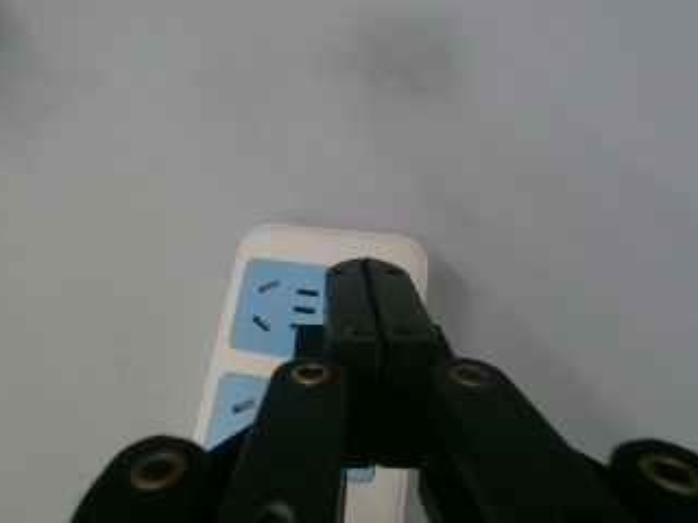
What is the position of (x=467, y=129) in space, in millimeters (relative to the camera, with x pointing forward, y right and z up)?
(215, 52, 59)

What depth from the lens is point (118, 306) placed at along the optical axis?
8.08 inches

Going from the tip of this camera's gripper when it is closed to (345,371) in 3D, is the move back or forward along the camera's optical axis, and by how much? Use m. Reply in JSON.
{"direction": "back", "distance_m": 0.040}

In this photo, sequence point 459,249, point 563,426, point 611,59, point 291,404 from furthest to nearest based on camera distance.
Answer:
1. point 611,59
2. point 459,249
3. point 563,426
4. point 291,404

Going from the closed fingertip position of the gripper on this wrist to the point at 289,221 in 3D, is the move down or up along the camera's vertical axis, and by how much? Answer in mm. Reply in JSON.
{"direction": "up", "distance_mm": 24}

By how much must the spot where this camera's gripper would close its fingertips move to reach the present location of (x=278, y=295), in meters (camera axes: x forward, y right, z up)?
(0.054, -0.026, -0.006)

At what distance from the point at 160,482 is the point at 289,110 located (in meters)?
0.203

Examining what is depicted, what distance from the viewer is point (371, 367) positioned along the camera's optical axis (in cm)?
7.7

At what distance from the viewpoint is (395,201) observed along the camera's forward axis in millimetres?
207

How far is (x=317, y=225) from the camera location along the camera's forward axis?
0.207 metres

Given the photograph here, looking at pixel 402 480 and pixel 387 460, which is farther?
pixel 402 480

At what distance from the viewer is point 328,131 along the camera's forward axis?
0.733 feet

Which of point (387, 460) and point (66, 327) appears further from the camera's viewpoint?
point (66, 327)

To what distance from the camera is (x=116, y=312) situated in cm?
20.4

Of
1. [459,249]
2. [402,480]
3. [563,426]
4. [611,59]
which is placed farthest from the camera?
[611,59]

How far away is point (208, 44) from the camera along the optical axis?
254 mm

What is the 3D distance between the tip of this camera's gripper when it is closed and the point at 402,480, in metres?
0.069

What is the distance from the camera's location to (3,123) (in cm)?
25.3

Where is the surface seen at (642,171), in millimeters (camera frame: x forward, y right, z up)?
(199, 117, 36)

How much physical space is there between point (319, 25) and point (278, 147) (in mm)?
76

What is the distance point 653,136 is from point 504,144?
58 mm

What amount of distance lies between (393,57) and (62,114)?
7.17 inches

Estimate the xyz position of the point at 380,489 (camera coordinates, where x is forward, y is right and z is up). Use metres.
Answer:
(0.143, 0.009, -0.068)

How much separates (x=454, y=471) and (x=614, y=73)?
212 mm

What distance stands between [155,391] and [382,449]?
0.141 metres

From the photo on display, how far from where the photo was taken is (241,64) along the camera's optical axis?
246 mm

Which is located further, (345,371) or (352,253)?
(352,253)
